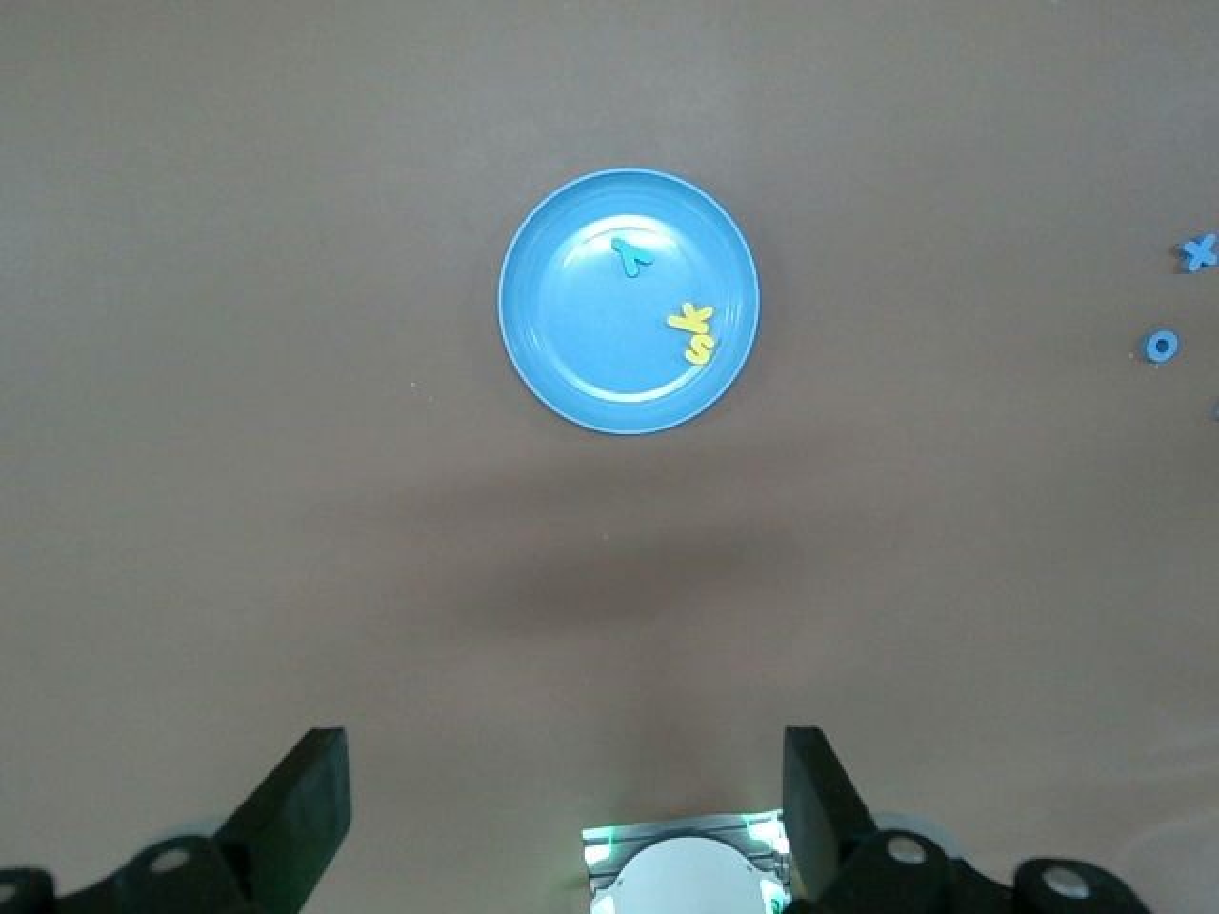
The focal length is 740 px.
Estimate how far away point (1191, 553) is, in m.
0.643
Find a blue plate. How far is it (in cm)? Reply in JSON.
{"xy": [629, 280], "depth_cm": 57.2}
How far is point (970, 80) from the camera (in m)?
0.547
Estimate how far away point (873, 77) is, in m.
0.546
